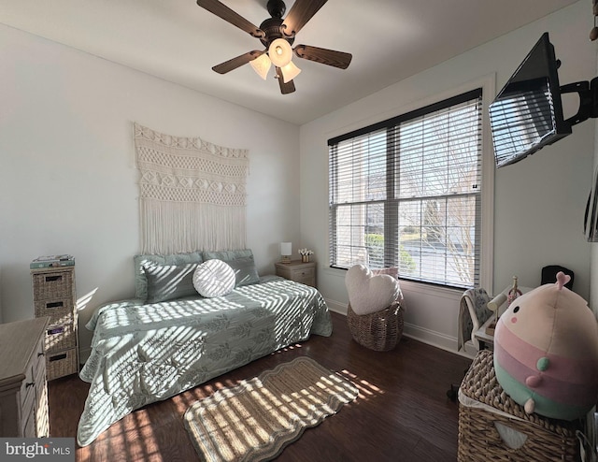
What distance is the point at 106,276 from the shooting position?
8.00 feet

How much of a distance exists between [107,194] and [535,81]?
127 inches

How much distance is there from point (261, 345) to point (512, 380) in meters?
1.88

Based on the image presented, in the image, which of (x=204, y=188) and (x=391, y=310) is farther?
(x=204, y=188)

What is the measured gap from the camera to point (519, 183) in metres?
2.05

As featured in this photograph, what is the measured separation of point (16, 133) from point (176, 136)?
4.11 feet

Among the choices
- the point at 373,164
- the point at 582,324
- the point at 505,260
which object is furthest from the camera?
the point at 373,164

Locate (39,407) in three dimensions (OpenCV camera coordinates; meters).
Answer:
(-1.14, 0.78, 1.08)

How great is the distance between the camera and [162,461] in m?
1.35

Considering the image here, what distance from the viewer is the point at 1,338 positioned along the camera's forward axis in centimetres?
96

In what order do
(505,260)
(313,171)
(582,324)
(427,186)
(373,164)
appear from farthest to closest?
(313,171) > (373,164) > (427,186) > (505,260) > (582,324)

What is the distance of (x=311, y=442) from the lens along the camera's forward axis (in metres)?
1.47

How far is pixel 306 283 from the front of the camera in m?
3.69

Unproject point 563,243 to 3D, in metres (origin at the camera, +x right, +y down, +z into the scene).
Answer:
(2.01, 0.10, 1.87)

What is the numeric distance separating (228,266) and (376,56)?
2.63 m

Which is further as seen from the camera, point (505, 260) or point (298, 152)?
point (298, 152)

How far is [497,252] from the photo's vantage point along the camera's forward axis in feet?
7.16

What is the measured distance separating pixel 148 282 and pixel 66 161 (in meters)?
1.32

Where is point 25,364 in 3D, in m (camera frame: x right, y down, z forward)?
(-0.92, 0.45, 0.83)

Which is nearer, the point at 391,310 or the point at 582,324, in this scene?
the point at 582,324

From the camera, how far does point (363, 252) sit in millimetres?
3244

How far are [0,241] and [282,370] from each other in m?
2.55

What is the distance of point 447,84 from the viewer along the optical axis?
95.3 inches
